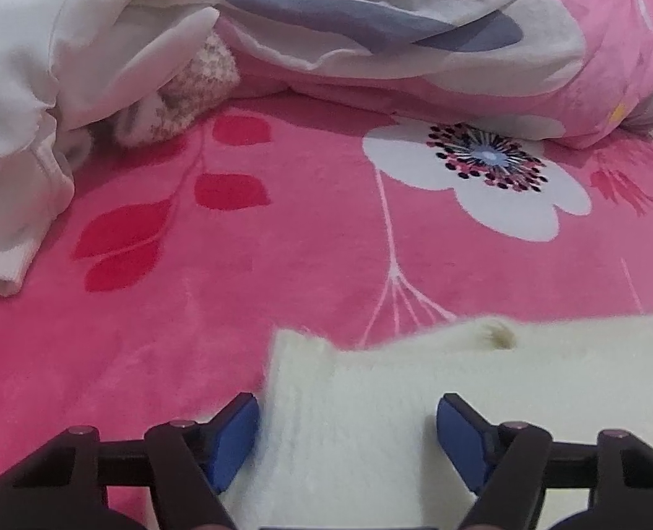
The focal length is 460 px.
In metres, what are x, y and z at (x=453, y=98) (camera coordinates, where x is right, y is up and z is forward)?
(0.115, 0.155, 0.396)

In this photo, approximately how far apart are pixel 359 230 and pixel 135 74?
165mm

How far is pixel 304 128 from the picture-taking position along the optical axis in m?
0.37

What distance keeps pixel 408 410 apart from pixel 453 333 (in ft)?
0.17

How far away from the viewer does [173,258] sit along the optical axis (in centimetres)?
22.6

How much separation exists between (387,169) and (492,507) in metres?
0.31

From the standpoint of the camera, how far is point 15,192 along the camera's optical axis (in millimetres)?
175

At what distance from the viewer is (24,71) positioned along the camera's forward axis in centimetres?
15.6

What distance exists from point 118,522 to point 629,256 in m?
0.43

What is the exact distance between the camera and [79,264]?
0.21m

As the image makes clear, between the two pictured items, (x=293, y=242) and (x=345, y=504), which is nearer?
(x=345, y=504)

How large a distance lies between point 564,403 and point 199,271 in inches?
7.18

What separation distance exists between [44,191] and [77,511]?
0.586 feet

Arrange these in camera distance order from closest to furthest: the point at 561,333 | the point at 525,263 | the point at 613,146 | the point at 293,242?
the point at 561,333, the point at 293,242, the point at 525,263, the point at 613,146

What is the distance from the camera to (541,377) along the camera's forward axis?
18.6 cm

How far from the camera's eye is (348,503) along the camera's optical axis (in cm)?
13.2

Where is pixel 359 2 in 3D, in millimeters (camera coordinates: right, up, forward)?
(24, 206, 318)

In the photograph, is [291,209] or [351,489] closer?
[351,489]

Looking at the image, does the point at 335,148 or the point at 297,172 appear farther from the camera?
the point at 335,148

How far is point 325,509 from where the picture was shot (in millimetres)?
129

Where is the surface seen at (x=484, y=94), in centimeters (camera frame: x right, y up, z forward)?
(14.4, 16.0, 39.1)

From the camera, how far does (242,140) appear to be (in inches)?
13.22

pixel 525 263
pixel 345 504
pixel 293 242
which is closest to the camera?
pixel 345 504
